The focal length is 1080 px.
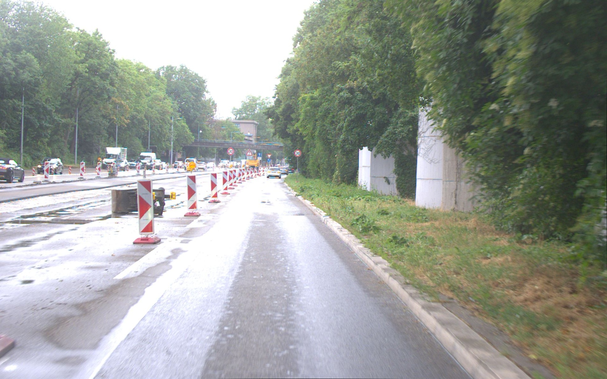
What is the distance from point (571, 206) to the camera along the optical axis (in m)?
14.4

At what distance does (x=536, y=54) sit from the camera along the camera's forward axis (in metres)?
8.03

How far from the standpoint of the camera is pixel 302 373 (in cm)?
806

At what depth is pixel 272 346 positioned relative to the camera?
9141mm

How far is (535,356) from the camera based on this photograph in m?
8.17

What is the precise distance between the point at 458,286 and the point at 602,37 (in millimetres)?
4711

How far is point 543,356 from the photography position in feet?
26.4

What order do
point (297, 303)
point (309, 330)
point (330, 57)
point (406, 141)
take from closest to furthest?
point (309, 330) → point (297, 303) → point (406, 141) → point (330, 57)

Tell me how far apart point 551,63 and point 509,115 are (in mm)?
1695

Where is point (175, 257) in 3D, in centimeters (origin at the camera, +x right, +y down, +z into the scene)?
(-207, 118, 1782)

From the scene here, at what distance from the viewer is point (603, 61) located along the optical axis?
806cm

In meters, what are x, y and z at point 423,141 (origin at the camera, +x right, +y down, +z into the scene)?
(5.23, -1.86, 46.23)

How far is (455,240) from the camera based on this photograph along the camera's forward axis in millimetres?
20026

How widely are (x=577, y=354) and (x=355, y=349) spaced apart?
1.88 m

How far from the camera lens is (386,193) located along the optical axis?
43689 millimetres

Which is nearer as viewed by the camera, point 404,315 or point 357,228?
point 404,315

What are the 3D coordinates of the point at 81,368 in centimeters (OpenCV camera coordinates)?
(-166, 137, 819)

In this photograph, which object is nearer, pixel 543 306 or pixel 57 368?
pixel 57 368

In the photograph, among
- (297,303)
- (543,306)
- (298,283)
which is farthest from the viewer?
(298,283)

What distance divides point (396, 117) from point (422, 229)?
22883 millimetres

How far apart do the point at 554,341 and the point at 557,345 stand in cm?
31

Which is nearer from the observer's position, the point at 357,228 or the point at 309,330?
the point at 309,330

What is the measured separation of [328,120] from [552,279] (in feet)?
203
